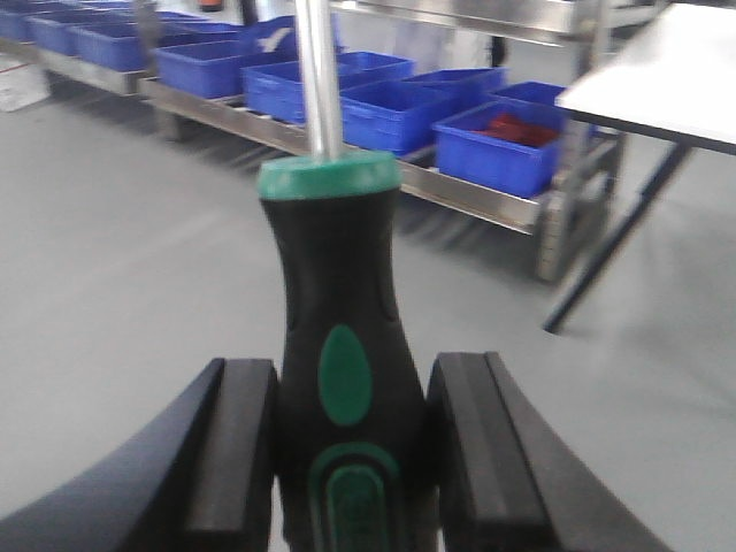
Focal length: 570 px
Depth comparison between the spot at (726, 339) and the spot at (227, 522): which is farther?
spot at (726, 339)
From where the camera sits, does the spot at (58, 51) lie nearer than the spot at (297, 281)? True or false?
false
i need the depth for the spot at (430, 158)
In meters, please.
1.95
How far is the spot at (74, 237) located from the spot at (297, 281) in meters?
2.35
distance the spot at (58, 51) and the spot at (610, 526)
In meters, please.
3.41
Find the difference in distance from the camera, the spot at (74, 237) versus the spot at (610, 526). In meters, please.
2.13
How far from the spot at (227, 522) is the spot at (430, 158) in meters?
1.93
